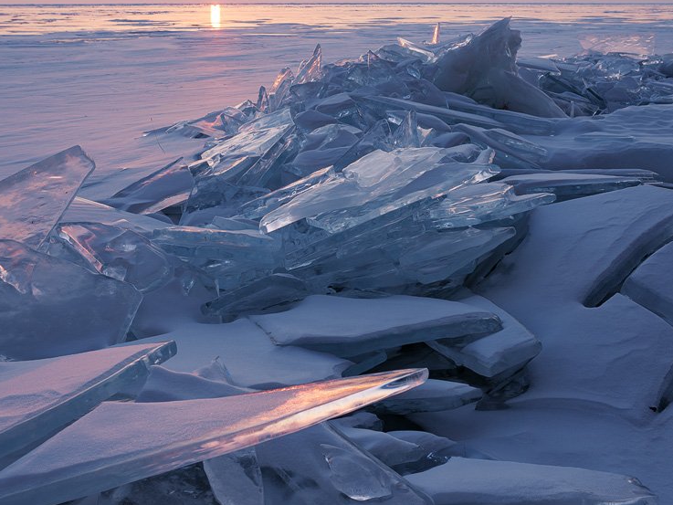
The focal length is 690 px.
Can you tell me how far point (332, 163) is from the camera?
291 cm

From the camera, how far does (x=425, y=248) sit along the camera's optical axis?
2.00 m

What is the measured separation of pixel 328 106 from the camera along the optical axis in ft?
12.6

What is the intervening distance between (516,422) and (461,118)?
8.08 feet

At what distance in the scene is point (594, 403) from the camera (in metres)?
1.54

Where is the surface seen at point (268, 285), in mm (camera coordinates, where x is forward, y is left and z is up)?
(1986, 195, -94)

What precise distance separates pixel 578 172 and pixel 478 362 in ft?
4.85

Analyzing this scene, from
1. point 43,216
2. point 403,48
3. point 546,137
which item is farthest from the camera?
point 403,48

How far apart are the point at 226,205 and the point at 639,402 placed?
1.73m

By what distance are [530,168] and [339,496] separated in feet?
7.28

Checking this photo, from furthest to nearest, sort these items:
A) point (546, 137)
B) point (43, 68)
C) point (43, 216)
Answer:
point (43, 68) > point (546, 137) > point (43, 216)

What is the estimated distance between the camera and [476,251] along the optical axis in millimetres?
2003

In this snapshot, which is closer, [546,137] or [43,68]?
[546,137]

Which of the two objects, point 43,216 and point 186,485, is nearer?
point 186,485

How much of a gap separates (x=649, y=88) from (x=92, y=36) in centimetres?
1363

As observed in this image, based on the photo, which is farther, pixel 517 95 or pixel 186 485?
pixel 517 95

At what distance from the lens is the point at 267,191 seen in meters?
2.75

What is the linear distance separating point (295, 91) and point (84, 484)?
3.66 m

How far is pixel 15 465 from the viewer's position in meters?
0.97

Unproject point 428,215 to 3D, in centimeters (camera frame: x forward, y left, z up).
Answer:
(201, -27, 11)

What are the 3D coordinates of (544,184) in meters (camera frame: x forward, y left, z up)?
(2.53, -0.77, 0.25)

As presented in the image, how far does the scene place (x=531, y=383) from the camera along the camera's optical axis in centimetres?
167

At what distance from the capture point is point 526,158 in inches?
128
